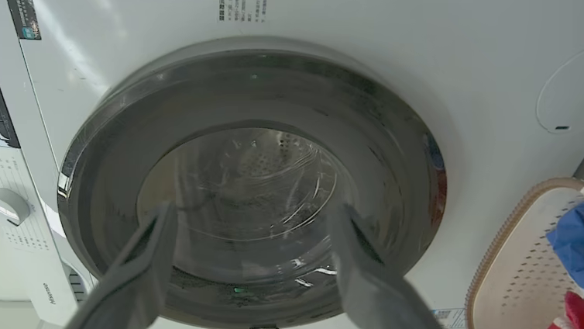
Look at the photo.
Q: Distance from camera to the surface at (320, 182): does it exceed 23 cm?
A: Yes.
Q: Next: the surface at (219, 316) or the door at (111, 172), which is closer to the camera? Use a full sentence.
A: In this photo, of the surface at (219, 316) and the door at (111, 172), the one closer to the camera is the door at (111, 172).
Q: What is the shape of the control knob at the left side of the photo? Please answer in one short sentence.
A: The control knob is round.
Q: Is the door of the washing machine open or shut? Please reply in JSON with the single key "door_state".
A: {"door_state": "shut"}
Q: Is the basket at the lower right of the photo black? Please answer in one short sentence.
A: No, the basket is not black.
